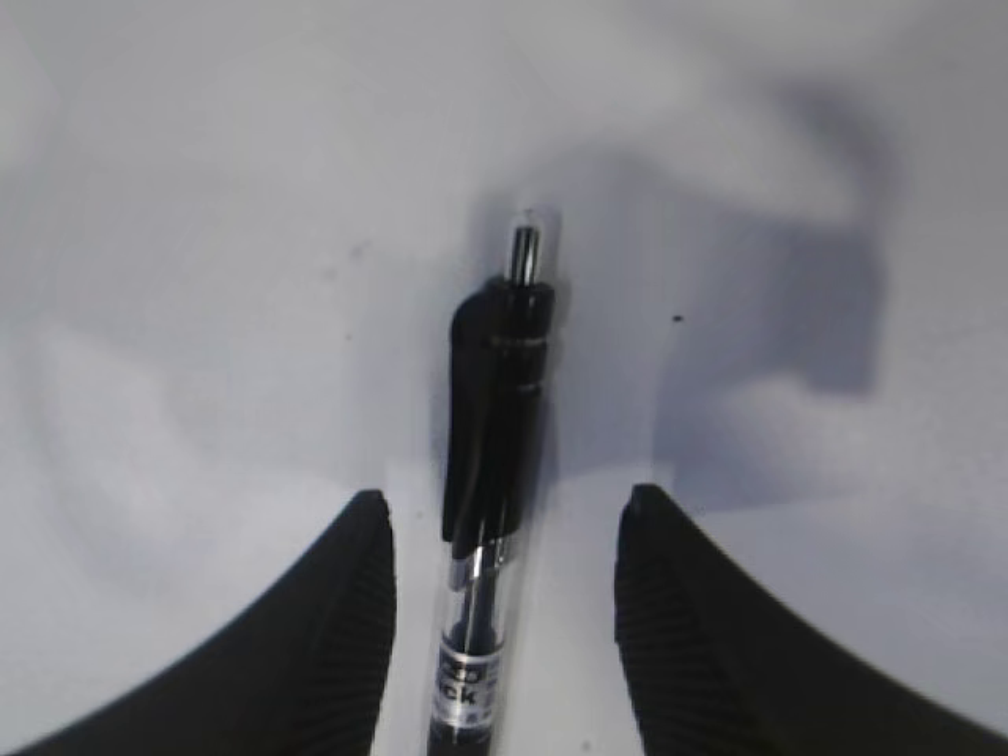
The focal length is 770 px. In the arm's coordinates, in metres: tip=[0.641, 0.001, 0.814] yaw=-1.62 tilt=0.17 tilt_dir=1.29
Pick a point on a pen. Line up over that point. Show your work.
Pen: pixel (501, 323)
Spot straight below the gripper: (504, 487)
Offset right in the picture ≈ -0.001 m
Offset up in the picture ≈ 0.028 m
Picture right, in the arm's axes = (cos(yaw), sin(yaw)) = (cos(-1.62), sin(-1.62)) = (-0.049, -0.999)
Picture up, in the arm's axes = (-sin(yaw), cos(yaw)) = (0.999, -0.049)
Move = offset right * picture right + offset up * picture up = -0.001 * (-0.049, -0.999) + 0.028 * (0.999, -0.049) = (0.028, 0.000) m
Target = tip + move = (0.641, 0.001) + (0.028, 0.000) = (0.669, 0.001) m
Length of the move = sqrt(0.028^2 + 0.000^2) = 0.028 m
Lined up before moving (within 0.02 m)? 0.028 >= 0.02, so no
